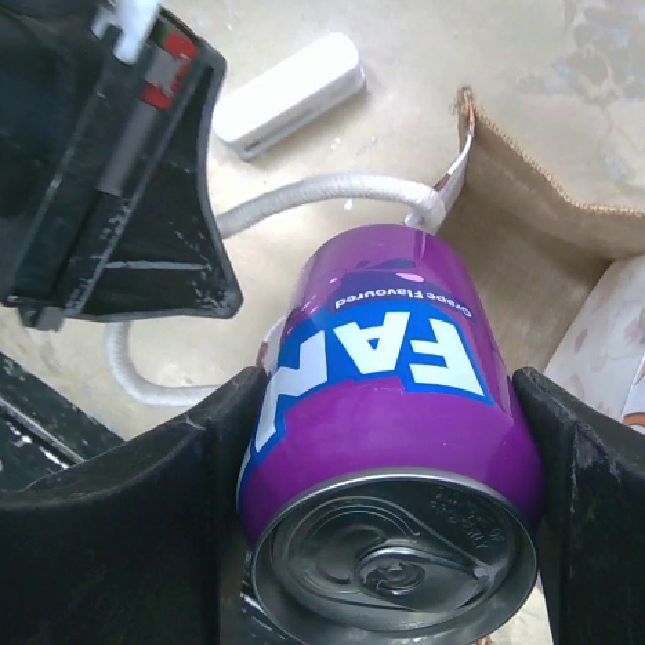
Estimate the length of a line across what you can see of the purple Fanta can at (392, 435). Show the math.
True size ≈ 5.5 cm
Opposite edges: (254, 435), (528, 435)
Apparent size = 528 - 254 = 274 px
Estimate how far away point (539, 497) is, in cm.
10.9
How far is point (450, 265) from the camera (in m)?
0.160
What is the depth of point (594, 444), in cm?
9.1
